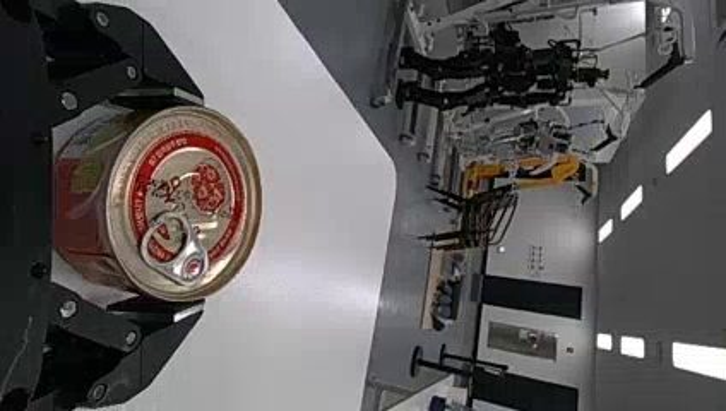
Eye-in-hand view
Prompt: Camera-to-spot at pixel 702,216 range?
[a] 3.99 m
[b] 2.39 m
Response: a

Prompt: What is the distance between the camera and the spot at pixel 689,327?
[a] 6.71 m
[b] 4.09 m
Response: b

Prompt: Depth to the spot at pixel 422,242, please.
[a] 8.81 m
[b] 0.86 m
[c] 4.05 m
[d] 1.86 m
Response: c

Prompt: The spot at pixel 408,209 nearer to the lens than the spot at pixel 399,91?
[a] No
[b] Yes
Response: a

